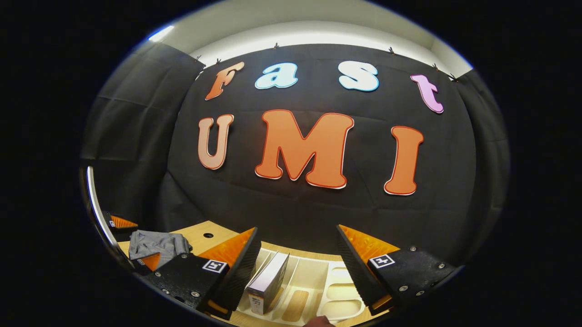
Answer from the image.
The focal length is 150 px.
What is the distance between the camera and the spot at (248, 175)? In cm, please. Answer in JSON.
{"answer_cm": 60.1}

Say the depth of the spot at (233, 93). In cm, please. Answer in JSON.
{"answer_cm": 62.5}

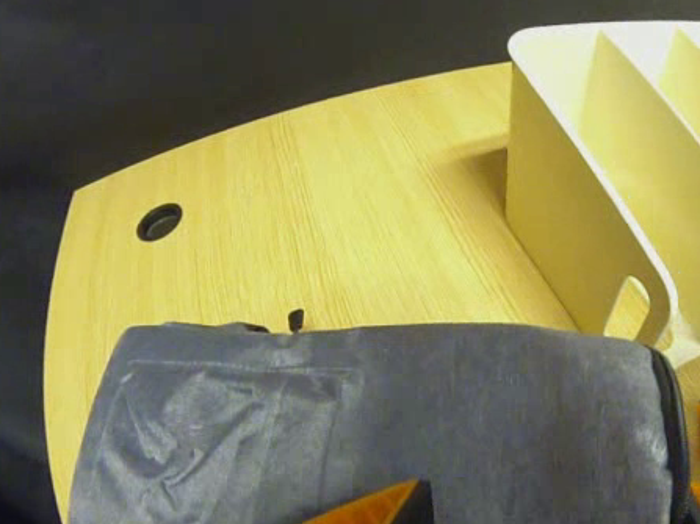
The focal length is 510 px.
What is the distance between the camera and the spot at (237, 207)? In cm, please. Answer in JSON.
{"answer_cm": 53.7}

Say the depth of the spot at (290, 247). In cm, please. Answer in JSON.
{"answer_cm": 47.6}

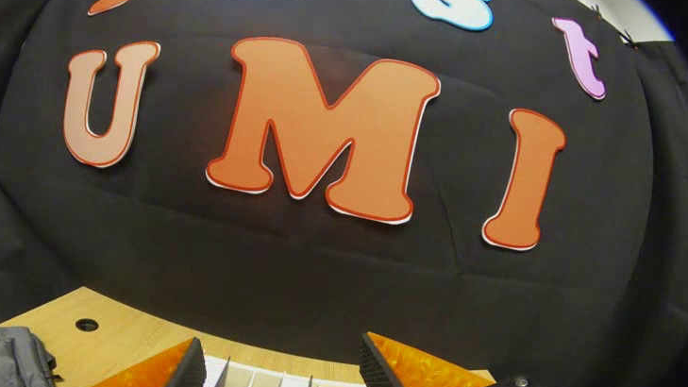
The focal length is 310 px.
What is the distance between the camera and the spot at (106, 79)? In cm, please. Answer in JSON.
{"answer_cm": 45.3}

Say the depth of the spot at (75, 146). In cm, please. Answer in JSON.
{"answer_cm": 46.6}

